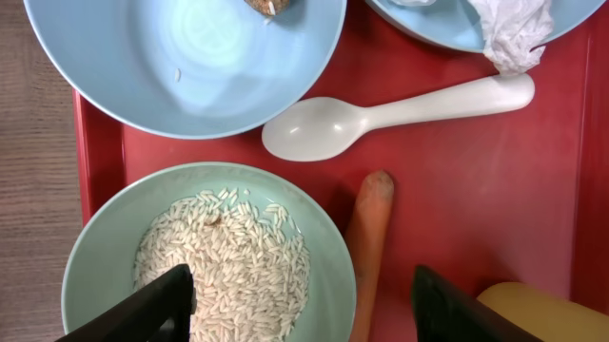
Query: To get the pale blue bowl at [119, 43] out of the picture by the longest sideways route, do I slide it right or left?
Result: right
Query: If you slide a card upward over the picture from the bottom, which of the white spoon at [314, 131] or the orange carrot at [364, 236] disappears sooner?
Result: the orange carrot
